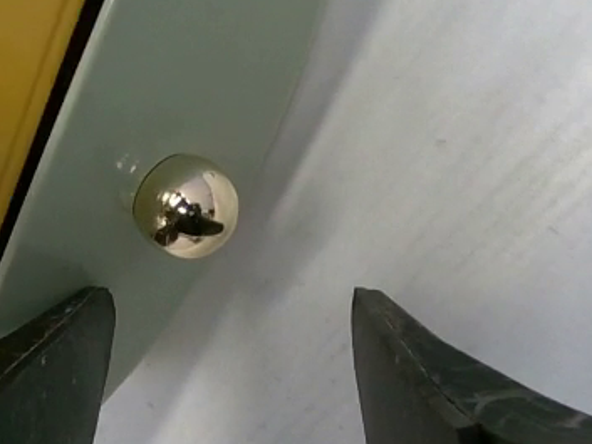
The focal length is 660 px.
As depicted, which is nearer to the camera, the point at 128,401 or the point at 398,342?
the point at 398,342

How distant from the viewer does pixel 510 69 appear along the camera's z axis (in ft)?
0.554

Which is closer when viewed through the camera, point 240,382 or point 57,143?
point 57,143

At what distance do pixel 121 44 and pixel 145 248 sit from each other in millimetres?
50

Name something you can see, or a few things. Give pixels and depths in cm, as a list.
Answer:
- grey drawer [213, 24]: 13.2 cm

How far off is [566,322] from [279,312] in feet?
0.263

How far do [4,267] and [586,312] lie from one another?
133mm

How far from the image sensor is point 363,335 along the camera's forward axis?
0.139 meters

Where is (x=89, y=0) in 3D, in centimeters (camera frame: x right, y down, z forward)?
(-3.6, -3.8, 11.2)

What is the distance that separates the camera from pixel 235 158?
0.519 feet

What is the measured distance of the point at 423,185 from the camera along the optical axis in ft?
0.590

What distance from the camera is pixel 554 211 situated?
0.165m

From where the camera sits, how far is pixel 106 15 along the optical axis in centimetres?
11.4

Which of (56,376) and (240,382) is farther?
(240,382)

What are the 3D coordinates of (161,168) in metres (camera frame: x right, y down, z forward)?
(-0.028, -0.011, 0.137)

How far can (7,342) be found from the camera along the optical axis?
104 millimetres

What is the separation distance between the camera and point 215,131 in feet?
0.486

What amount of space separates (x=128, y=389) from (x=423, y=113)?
0.138 metres
